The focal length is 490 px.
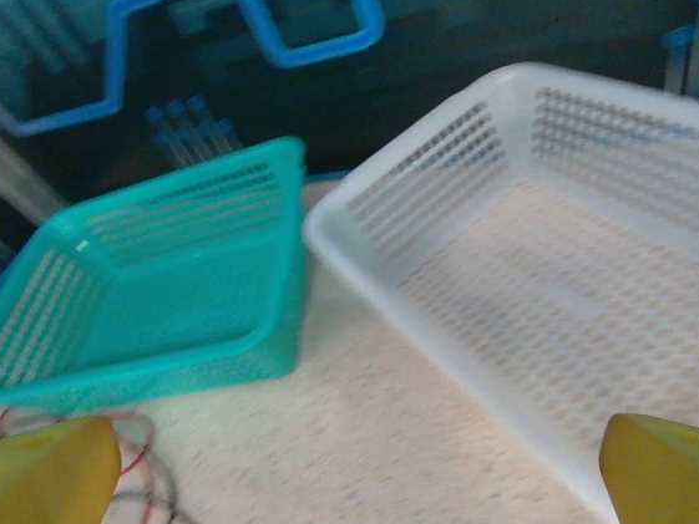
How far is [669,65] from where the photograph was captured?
0.447 m

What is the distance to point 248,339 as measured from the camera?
0.360m

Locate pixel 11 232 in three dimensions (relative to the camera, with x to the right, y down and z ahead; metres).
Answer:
(-0.567, -0.050, 0.812)

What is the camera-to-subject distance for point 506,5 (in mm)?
441

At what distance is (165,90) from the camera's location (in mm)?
608

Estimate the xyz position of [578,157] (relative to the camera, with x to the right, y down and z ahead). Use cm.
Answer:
(22.4, -10.3, 47.4)

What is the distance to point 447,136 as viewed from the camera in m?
0.457

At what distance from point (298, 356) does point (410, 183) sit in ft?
0.627

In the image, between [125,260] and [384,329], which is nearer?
[384,329]

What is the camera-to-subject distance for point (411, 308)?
17.60 inches

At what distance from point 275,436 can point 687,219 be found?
386 mm

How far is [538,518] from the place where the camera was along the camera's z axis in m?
0.309

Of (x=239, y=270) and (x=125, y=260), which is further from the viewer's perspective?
(x=125, y=260)

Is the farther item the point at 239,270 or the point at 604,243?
the point at 239,270

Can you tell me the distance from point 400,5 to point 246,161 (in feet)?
0.718

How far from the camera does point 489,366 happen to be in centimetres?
38.6

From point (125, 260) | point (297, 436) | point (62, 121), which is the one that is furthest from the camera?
point (62, 121)

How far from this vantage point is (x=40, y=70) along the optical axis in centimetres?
62.8

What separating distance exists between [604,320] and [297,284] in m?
0.255

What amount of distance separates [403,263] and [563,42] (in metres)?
0.258

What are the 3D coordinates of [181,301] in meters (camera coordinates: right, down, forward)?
(-0.195, 0.046, 0.566)

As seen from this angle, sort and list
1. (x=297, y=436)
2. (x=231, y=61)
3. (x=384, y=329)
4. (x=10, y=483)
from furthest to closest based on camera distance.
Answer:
(x=231, y=61)
(x=384, y=329)
(x=297, y=436)
(x=10, y=483)

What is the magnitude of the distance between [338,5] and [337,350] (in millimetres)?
335
